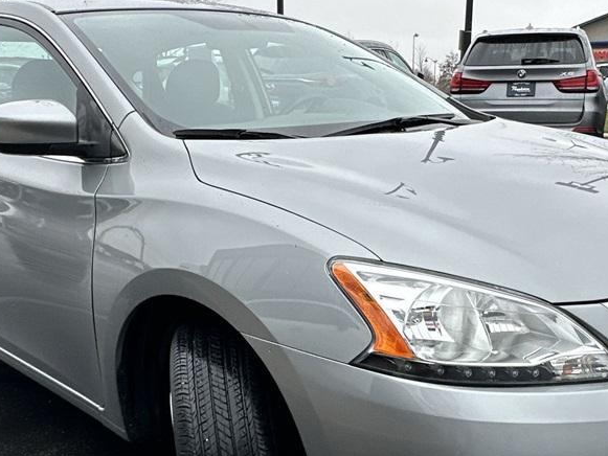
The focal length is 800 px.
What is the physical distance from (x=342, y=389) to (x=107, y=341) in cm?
91

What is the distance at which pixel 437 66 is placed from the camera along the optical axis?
6814cm

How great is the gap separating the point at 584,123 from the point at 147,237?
25.6 ft

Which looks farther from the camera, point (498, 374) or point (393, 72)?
point (393, 72)

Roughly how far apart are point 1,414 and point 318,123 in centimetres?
180

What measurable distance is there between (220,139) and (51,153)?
0.52 meters

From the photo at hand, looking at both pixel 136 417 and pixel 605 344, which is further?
pixel 136 417

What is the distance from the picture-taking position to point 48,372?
2.71 metres

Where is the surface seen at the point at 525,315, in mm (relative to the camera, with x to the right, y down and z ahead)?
(462, 182, 1655)

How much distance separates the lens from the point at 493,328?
1656mm

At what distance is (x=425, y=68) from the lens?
70.2m

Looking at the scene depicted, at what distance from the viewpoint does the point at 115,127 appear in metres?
2.41

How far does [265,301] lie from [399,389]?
0.38 metres

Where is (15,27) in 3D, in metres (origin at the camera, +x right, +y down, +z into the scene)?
(-1.06, -0.74, 3.01)

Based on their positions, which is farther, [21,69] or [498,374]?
[21,69]

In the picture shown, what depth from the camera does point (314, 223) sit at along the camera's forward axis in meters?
1.84

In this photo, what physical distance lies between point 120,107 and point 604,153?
1565 mm

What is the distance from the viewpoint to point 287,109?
279 cm

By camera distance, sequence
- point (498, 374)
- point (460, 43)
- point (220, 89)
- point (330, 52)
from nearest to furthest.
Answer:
point (498, 374) < point (220, 89) < point (330, 52) < point (460, 43)

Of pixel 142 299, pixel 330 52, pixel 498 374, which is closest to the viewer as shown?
pixel 498 374

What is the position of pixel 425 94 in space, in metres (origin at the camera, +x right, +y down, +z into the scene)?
(0.51, -0.56, 3.41)

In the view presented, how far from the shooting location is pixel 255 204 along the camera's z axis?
196 centimetres

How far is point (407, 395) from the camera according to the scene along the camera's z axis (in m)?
1.60
